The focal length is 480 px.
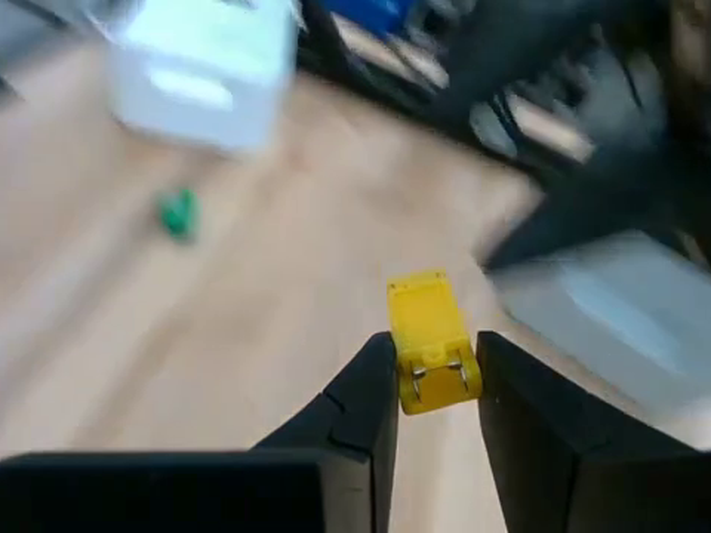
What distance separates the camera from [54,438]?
25.5cm

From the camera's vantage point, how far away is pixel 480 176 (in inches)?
21.02

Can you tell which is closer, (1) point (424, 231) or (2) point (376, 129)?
(1) point (424, 231)

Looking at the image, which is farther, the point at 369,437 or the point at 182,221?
the point at 182,221

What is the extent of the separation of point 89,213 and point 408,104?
349 millimetres

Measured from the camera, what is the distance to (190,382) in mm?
293

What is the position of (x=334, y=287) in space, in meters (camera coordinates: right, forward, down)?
(-0.016, 0.371, 0.016)

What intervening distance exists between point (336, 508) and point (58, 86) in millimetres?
484

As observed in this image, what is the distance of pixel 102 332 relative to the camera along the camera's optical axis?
0.297 metres

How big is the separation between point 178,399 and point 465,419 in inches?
7.40

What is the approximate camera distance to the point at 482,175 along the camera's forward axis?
0.537 meters

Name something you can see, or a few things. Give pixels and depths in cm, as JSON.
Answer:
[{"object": "small yellow stapler", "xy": [430, 344], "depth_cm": 9.8}]

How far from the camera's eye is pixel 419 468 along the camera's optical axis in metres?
0.299

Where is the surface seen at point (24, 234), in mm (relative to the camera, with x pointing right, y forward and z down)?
(-212, 323, -20)

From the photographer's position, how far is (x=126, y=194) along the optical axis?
0.369 metres

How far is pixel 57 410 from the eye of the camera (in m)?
0.263

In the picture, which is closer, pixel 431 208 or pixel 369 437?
pixel 369 437

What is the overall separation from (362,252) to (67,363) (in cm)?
21.9
